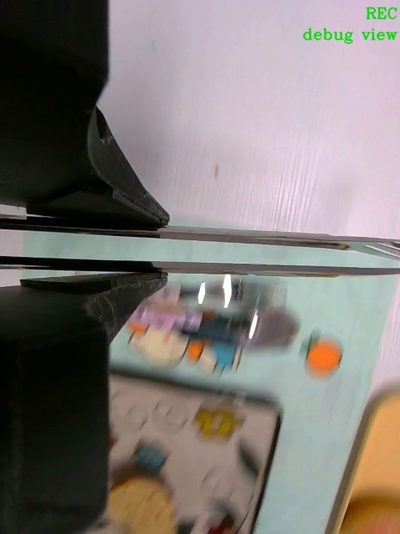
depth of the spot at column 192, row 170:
11.9 inches
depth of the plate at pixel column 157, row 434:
13.4 inches
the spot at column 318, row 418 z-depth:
13.1 inches
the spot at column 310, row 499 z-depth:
13.7 inches
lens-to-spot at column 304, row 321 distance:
12.4 inches
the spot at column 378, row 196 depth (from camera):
11.5 inches
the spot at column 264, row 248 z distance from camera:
12.1 inches
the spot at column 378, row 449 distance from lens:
13.1 inches
